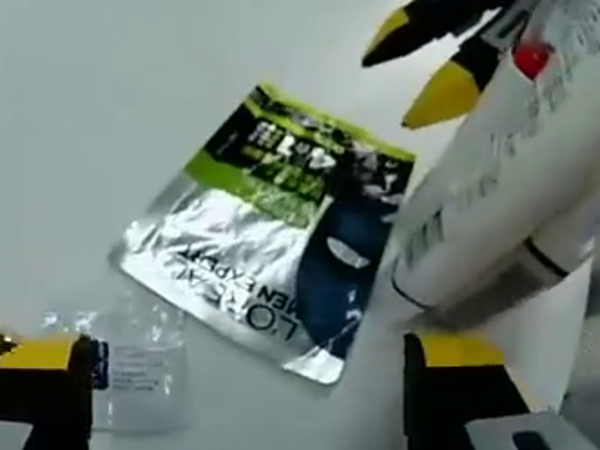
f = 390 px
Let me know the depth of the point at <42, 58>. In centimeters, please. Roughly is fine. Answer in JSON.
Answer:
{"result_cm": 22}
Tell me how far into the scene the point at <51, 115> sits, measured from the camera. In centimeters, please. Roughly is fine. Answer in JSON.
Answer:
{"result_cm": 19}
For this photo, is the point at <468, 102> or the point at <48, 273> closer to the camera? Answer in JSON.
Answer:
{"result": "point at <48, 273>"}
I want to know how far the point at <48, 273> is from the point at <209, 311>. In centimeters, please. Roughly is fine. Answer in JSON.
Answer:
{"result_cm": 8}
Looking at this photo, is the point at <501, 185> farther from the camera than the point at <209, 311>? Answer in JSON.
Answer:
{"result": false}
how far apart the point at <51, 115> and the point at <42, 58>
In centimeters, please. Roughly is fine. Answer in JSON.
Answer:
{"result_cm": 7}
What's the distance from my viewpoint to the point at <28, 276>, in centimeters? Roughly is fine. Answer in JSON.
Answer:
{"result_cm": 15}
